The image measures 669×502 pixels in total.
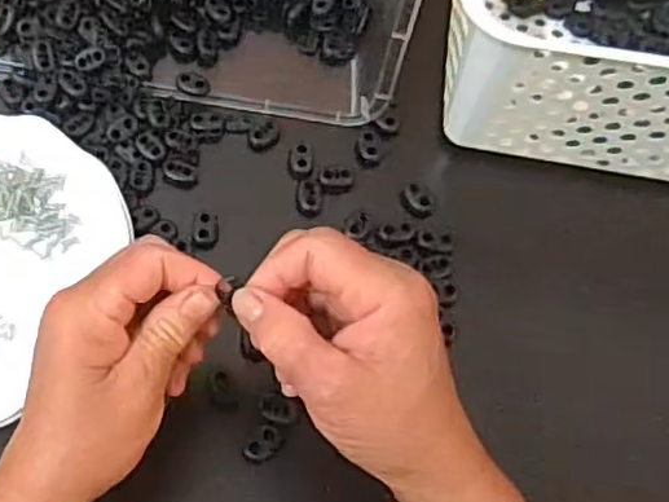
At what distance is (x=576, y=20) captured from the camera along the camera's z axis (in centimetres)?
53.1

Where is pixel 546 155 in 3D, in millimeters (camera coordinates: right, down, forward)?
(117, -55, 470)

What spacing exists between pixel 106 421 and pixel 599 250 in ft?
1.454

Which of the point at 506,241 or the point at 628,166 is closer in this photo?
the point at 628,166

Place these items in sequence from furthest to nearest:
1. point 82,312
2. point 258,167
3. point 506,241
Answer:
point 506,241, point 258,167, point 82,312

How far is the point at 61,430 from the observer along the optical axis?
0.887 feet

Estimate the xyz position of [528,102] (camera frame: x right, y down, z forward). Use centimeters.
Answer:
(9.6, -7.7, 42.1)

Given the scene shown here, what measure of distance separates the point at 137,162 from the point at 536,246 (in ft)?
1.129

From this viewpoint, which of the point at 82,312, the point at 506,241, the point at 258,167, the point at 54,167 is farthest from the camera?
the point at 506,241

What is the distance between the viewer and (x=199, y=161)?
0.454m

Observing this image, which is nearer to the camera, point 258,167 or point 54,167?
point 54,167

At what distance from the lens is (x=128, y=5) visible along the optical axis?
1.522ft

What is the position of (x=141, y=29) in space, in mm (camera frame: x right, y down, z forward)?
(-125, -142, 469)

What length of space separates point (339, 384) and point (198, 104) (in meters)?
0.243

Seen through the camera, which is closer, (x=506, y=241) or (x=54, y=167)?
(x=54, y=167)

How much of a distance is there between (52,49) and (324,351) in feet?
0.939

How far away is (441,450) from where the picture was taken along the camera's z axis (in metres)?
0.293

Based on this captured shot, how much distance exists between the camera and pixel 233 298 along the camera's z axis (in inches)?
12.04

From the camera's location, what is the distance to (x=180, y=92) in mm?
462

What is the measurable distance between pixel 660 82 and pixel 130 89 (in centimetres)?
28.5

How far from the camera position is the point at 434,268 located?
0.438 metres

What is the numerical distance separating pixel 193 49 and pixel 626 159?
26.4 cm

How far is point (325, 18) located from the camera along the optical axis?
1.620 ft
